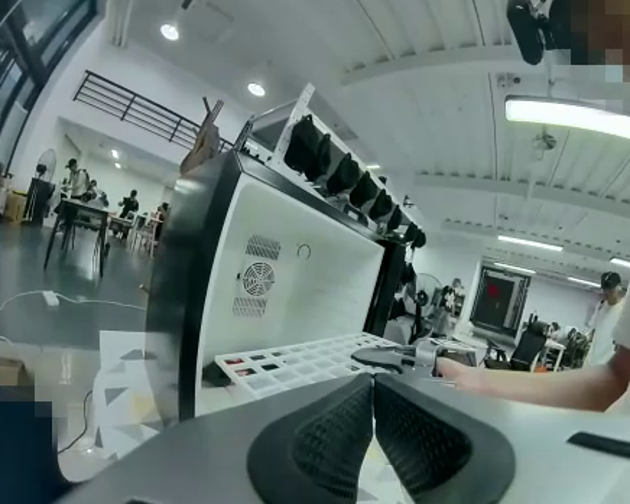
Q: Of the two, the spot at pixel x=489, y=252 and the spot at pixel x=227, y=106, which is closest to the camera?
A: spot at pixel x=227, y=106
Q: Of the two, the spot at pixel x=564, y=341 and the spot at pixel x=474, y=87, which is closest to the camera?
A: spot at pixel x=474, y=87
Q: Of the two, the spot at pixel x=266, y=113 and the spot at pixel x=393, y=204, which is closest to the camera?
A: spot at pixel x=266, y=113
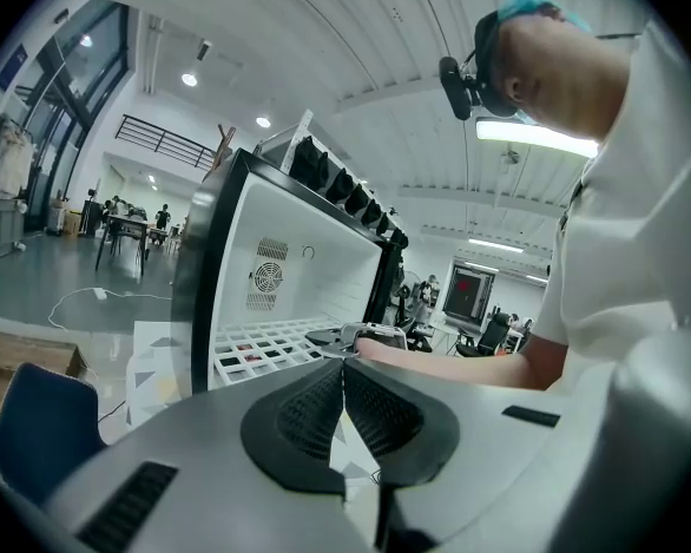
Q: Of the two, the spot at pixel x=276, y=320 and the spot at pixel x=370, y=122, which is closest to the camera?
A: spot at pixel x=276, y=320
Q: Of the two, the spot at pixel x=309, y=182 and the spot at pixel x=300, y=195, which is closest to the camera?
A: spot at pixel x=300, y=195
Q: Of the two, the spot at pixel x=433, y=269 and the spot at pixel x=268, y=139, which is closest to the camera?
A: spot at pixel x=268, y=139
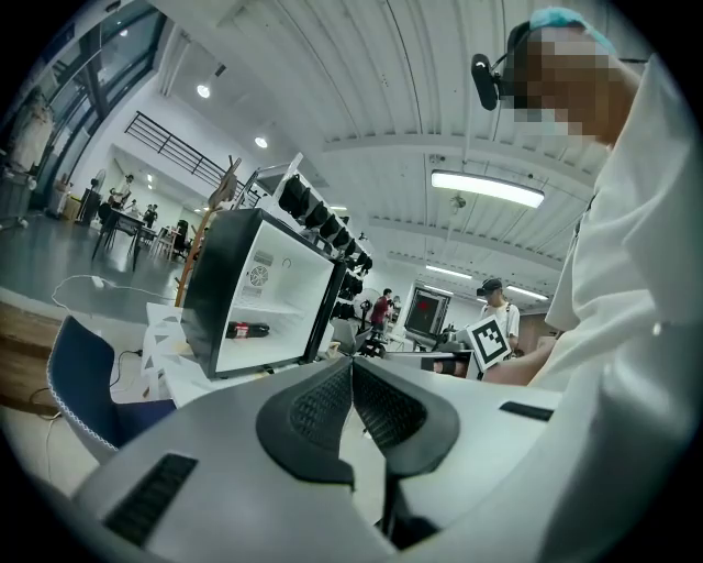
Q: Of the two, the spot at pixel x=303, y=243 and the spot at pixel x=335, y=261, which is closest to the camera?
A: spot at pixel x=303, y=243
Q: Of the two, the spot at pixel x=470, y=199 and the spot at pixel x=267, y=177, which is closest to the camera?
A: spot at pixel x=267, y=177
Q: Of the two, the spot at pixel x=309, y=352 and the spot at pixel x=322, y=200, which is closest to the camera?
A: spot at pixel x=309, y=352
